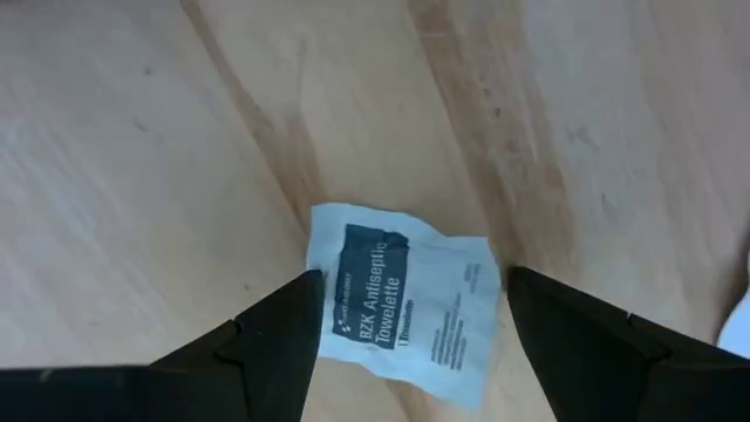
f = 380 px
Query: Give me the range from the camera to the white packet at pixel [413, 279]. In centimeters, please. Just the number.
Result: 10.4
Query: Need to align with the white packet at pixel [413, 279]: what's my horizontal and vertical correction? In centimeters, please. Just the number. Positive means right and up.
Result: -0.1, 0.3
